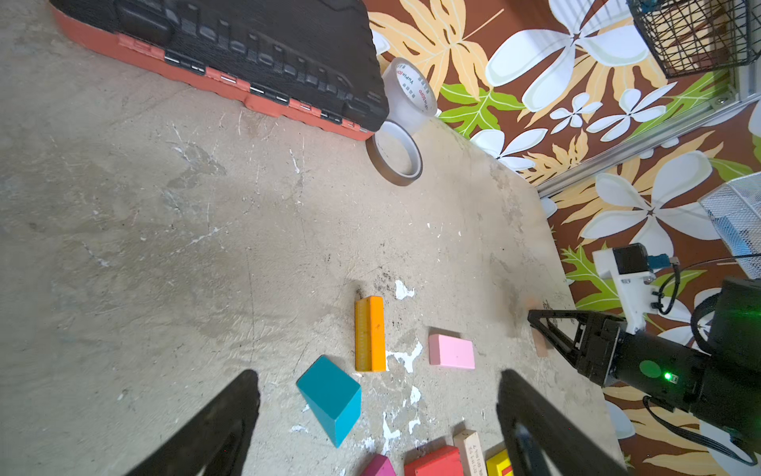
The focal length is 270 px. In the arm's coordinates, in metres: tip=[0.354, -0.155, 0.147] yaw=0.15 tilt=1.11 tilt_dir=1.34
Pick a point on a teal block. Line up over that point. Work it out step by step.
Teal block: at (331, 392)
Where the gripper would land: (259, 393)
Offset right in the picture ≈ 0.047 m
Offset up in the picture ≈ 0.001 m
Picture right, in the arm's axes = (cos(yaw), sin(yaw)) = (cos(0.15), sin(0.15)) = (0.989, 0.149)
Picture up, in the arm's axes = (-sin(yaw), cos(yaw)) = (-0.149, 0.989)
Move = offset right × picture right + offset up × picture up = 0.047 × (0.989, 0.149) + 0.001 × (-0.149, 0.989) = (0.046, 0.008) m
New position = tip + move = (0.354, -0.155) + (0.046, 0.008) = (0.400, -0.147) m
Length of the move = √(0.046² + 0.008²) = 0.047 m
Already lined up (within 0.02 m)? 0.047 ≥ 0.02, so no
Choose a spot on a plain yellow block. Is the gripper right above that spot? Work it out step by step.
Plain yellow block: at (368, 308)
Where the gripper would land: (259, 393)
Offset right in the picture ≈ 0.073 m
Offset up in the picture ≈ 0.062 m
Picture right, in the arm's axes = (cos(yaw), sin(yaw)) = (cos(0.15), sin(0.15)) = (0.989, 0.149)
Picture up, in the arm's axes = (-sin(yaw), cos(yaw)) = (-0.149, 0.989)
Move = offset right × picture right + offset up × picture up = 0.073 × (0.989, 0.149) + 0.062 × (-0.149, 0.989) = (0.063, 0.072) m
New position = tip + move = (0.354, -0.155) + (0.063, 0.072) = (0.417, -0.083) m
Length of the move = √(0.063² + 0.072²) = 0.096 m
Lined up (within 0.02 m)? 0.096 ≥ 0.02, so no
